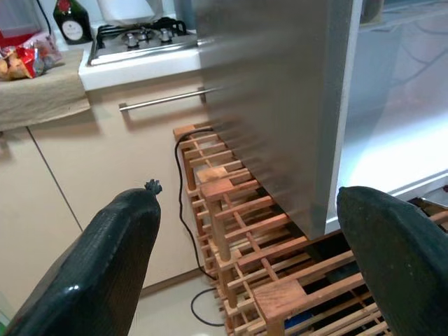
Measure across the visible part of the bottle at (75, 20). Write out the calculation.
Physical size ≈ 9.7 cm
Edge pixels: (57, 23), (88, 19)
Size in the image = √((88 − 57)² + (23 − 19)²) = 31 px
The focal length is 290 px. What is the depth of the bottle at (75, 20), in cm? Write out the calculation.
Distance from the camera = focal length × physical size ÷ size in the image = 290 × 9.7 ÷ 31 = 90.7 cm
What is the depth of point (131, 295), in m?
0.07
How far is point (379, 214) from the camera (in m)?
0.08
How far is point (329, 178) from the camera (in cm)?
31.0
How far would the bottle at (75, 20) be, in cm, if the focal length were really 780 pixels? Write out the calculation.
Distance from the camera = focal length × physical size ÷ size in the image = 780 × 9.7 ÷ 31 = 244.1 cm
